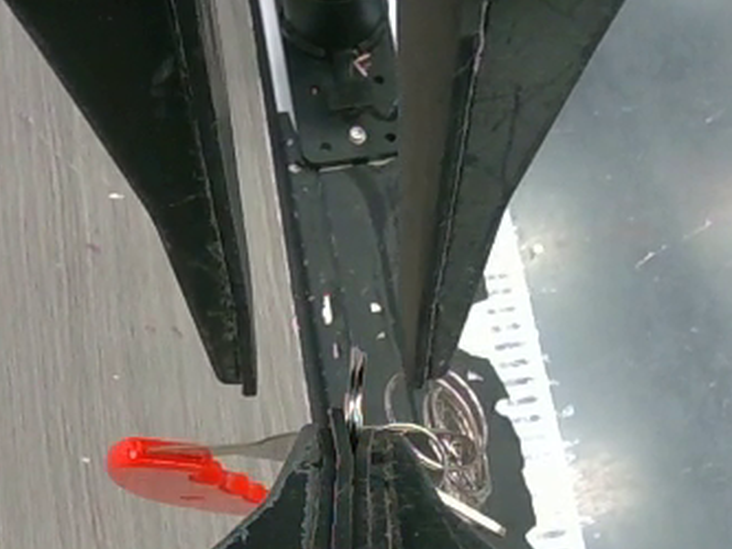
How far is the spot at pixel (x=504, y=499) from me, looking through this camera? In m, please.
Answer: 0.475 m
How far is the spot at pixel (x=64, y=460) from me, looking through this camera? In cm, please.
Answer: 47.6 cm
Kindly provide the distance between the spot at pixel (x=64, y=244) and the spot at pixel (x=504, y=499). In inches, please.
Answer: 11.7 in
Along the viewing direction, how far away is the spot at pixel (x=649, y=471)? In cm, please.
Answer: 48.3 cm
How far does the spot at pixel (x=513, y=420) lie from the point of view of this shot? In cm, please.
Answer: 49.0 cm
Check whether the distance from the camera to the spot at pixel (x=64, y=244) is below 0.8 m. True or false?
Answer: true
